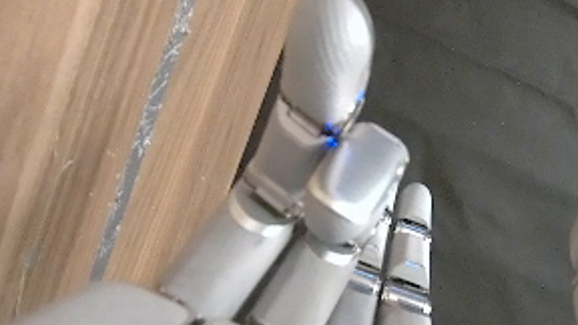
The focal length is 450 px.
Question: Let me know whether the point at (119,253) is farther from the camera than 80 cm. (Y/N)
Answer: N

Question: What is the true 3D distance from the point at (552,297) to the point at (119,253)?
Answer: I get 46.0 cm.

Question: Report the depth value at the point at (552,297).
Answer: Roughly 47.2 cm.

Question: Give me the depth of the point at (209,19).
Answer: I'd say 31.5 cm.

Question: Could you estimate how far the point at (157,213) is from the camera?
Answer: That's 34.7 cm.

